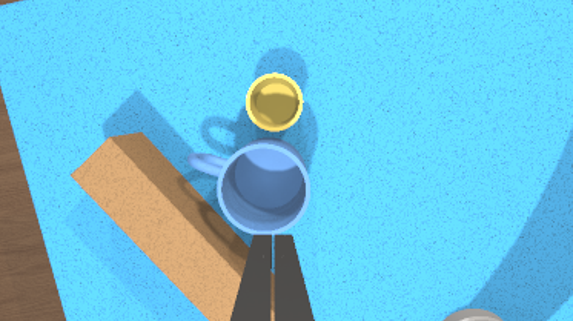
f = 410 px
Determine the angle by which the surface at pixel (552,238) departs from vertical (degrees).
90
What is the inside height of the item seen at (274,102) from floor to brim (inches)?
1.8
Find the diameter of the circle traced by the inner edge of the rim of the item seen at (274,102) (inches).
1.8
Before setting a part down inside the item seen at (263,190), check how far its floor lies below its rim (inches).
3.4
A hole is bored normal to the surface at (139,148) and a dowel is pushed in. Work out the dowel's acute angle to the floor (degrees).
0
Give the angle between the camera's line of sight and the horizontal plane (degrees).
83
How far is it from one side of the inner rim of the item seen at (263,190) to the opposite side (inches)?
3.0
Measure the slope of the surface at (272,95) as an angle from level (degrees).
1
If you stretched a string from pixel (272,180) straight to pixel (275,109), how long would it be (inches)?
3.0
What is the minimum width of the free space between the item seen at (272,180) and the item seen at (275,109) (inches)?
0.4
